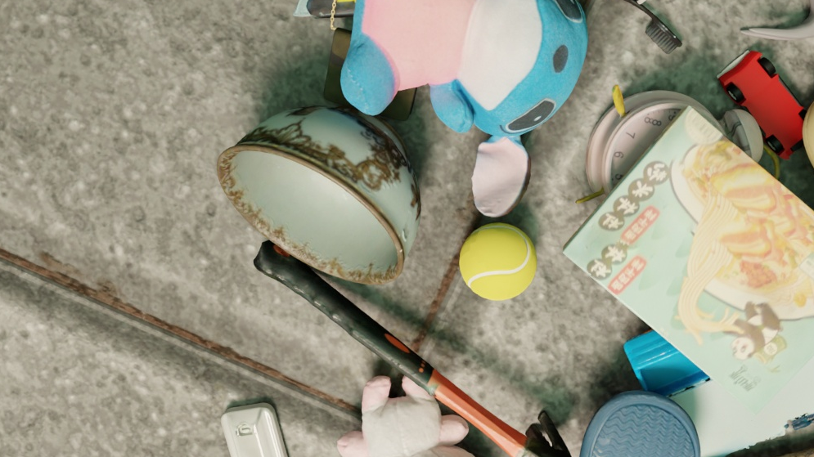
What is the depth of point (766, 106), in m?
0.606
